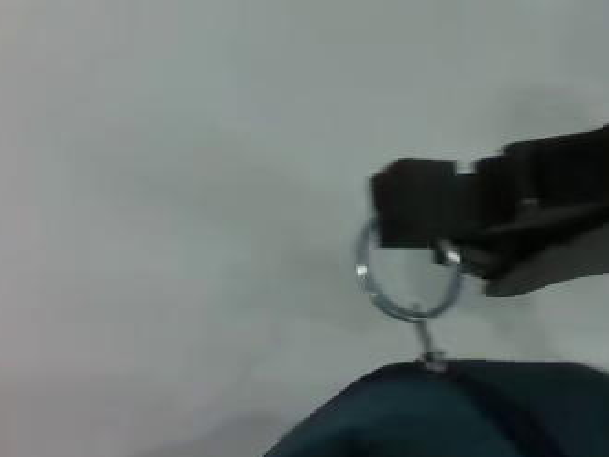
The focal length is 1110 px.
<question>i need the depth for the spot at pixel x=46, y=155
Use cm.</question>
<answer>47.5</answer>
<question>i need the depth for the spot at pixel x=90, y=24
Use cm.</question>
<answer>53.6</answer>
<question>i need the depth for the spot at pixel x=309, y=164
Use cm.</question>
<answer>52.0</answer>
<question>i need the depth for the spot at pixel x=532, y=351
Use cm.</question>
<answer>48.2</answer>
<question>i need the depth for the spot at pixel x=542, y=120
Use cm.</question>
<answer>59.3</answer>
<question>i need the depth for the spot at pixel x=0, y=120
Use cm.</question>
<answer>48.0</answer>
